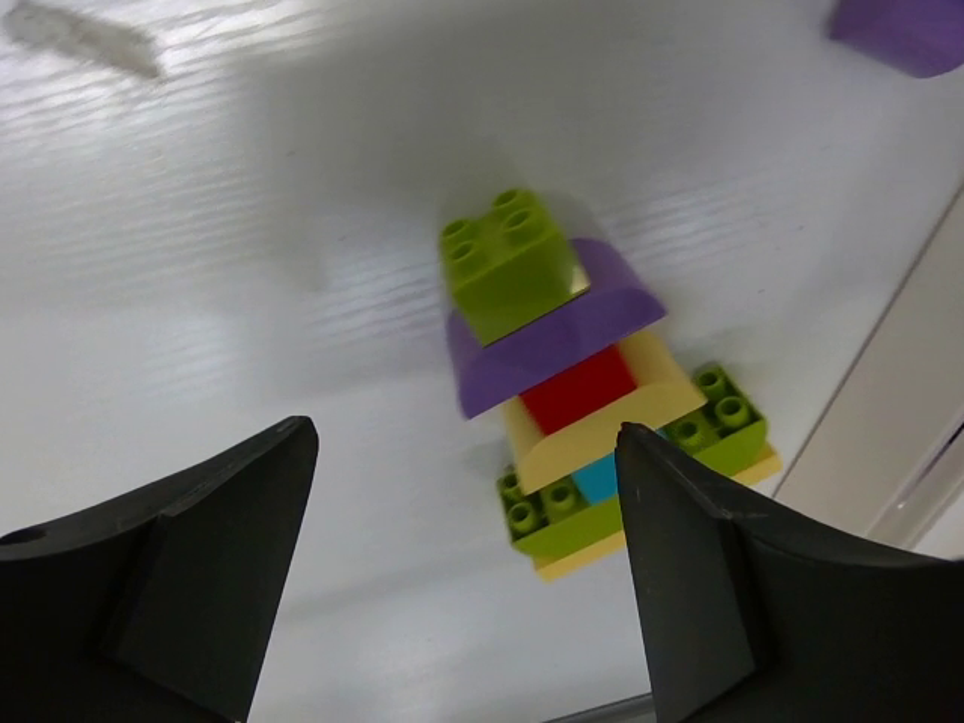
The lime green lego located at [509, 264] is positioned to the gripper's right.
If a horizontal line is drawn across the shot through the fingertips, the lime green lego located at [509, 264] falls above it.
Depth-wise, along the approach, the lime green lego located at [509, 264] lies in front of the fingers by 2.9 centimetres.
